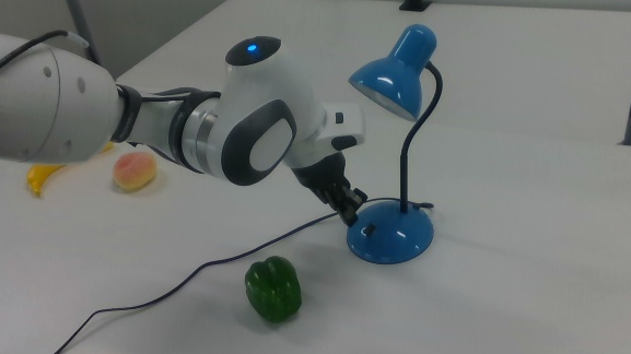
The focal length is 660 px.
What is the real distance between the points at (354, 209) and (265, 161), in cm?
20.6
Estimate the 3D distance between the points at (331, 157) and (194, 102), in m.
0.20
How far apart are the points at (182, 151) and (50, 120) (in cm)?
24.3
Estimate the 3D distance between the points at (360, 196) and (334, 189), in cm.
3.8
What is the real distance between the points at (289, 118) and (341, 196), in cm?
18.8
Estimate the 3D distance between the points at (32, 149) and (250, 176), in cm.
26.2
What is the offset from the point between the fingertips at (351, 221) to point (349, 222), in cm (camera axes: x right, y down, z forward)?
-0.4, 0.0, -1.4
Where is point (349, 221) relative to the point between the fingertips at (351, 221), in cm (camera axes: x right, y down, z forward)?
-0.4, -0.2, -1.5
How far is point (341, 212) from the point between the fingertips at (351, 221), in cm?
4.8
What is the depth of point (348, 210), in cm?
96.0
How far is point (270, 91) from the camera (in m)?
0.78
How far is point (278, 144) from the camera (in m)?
0.78
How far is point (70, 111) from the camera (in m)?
0.57
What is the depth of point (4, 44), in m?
0.55
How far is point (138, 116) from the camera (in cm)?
77.4
